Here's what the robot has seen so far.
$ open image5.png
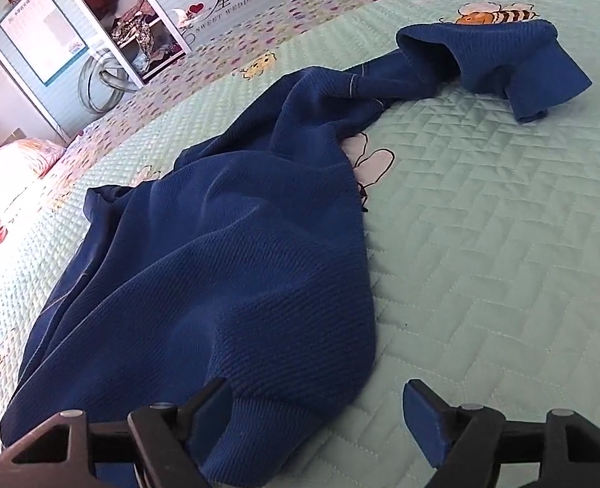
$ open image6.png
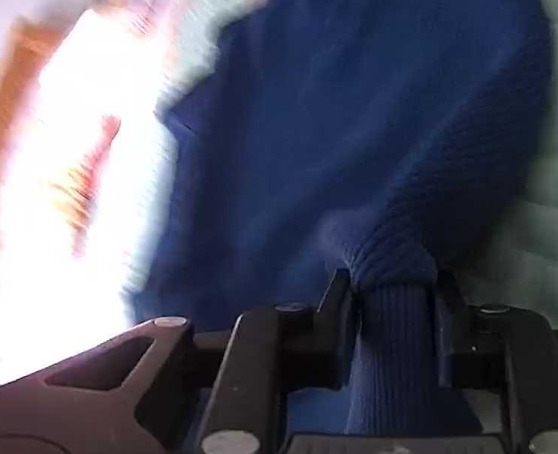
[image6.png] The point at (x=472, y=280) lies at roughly 16 cm from the camera.
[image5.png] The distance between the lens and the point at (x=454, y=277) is 20 cm.
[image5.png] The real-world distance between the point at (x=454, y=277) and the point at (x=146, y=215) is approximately 33 cm.
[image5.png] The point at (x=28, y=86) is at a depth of 212 cm.
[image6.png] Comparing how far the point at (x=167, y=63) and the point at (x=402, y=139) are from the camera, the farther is the point at (x=167, y=63).
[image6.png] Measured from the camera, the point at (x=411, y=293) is 13 cm away.
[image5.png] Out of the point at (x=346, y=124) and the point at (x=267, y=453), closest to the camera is the point at (x=267, y=453).
